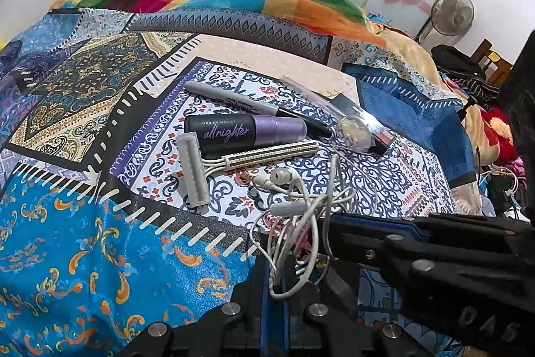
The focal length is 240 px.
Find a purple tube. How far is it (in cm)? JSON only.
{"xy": [231, 132], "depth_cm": 14.1}
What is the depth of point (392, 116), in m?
0.268
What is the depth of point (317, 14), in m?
0.315
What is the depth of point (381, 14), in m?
1.360
